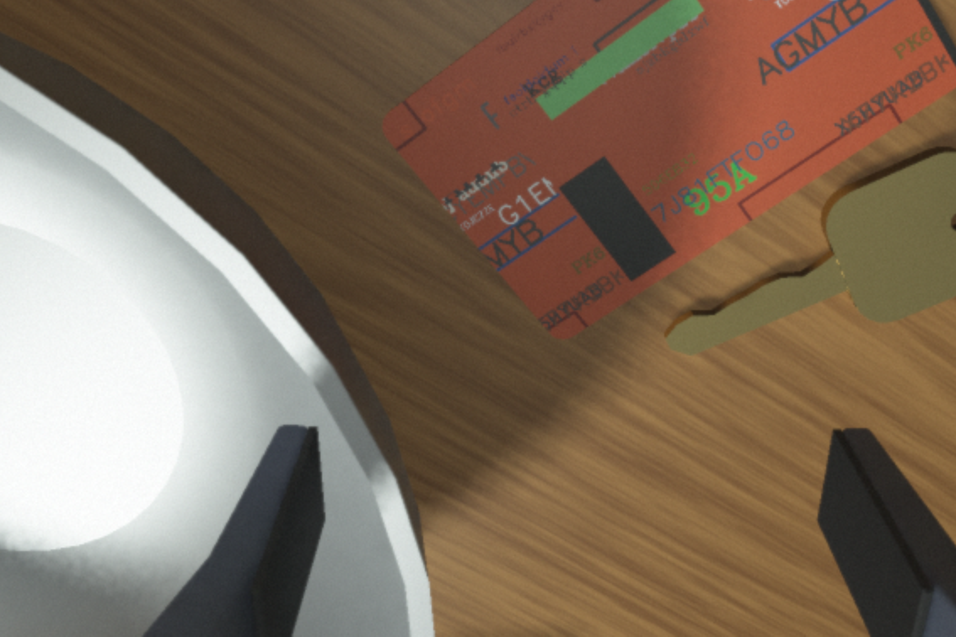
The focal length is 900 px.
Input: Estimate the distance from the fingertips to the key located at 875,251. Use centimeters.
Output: Measured at the fingertips, my distance to the key located at 875,251 is 7.0 cm.
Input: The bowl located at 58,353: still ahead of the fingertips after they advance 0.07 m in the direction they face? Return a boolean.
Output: false
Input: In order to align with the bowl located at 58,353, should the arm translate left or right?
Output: In the photo, the bowl located at 58,353 is found to the left of the gripper.
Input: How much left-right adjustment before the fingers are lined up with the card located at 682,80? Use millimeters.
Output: The TCP must translate sideways to align with the card located at 682,80, by 20 mm to the right.
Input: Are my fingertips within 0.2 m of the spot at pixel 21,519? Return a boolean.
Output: true
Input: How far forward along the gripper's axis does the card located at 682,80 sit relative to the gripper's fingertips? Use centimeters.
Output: The along-axis distance from the fingertips to the card located at 682,80 works out to 4.1 cm.
